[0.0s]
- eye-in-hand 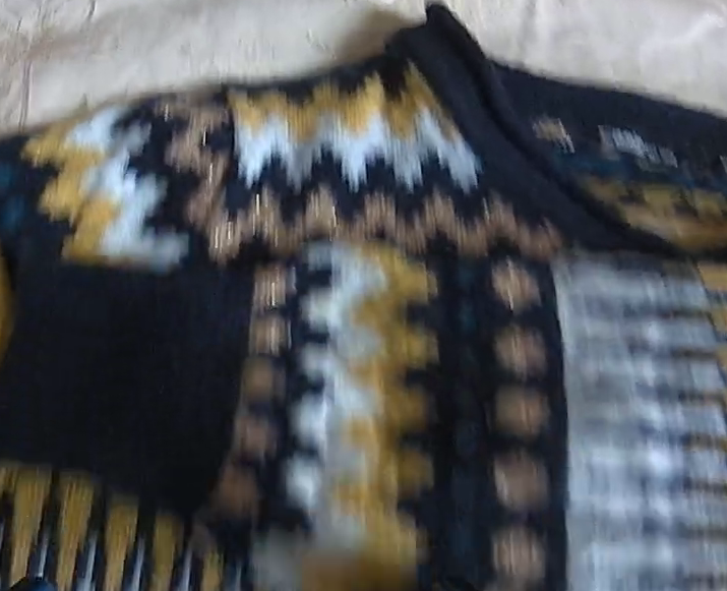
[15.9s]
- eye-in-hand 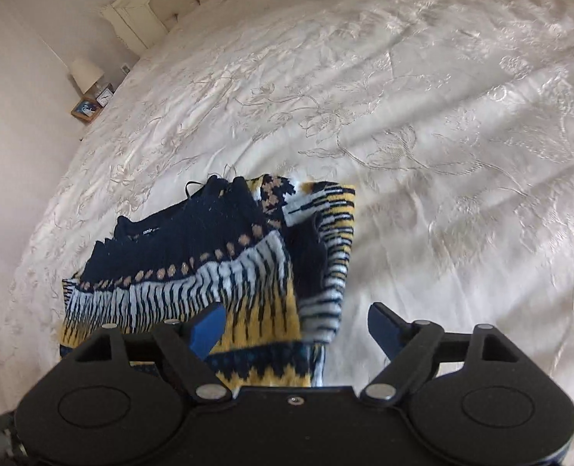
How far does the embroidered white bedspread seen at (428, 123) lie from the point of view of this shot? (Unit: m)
0.237 metres
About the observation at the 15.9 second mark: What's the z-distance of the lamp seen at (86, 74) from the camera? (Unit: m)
1.341 metres
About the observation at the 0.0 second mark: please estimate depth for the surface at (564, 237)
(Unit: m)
0.221 metres
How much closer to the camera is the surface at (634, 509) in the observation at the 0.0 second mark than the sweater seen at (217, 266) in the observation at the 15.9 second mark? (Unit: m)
0.078 metres
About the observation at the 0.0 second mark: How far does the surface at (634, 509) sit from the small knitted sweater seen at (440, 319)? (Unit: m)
0.070 metres
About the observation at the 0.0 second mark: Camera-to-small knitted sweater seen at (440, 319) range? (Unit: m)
0.200 metres
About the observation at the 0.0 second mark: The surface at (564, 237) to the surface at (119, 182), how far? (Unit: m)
0.132 metres
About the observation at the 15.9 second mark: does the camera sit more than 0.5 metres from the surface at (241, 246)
no
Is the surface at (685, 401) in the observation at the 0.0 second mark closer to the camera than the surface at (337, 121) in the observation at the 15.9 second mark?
yes
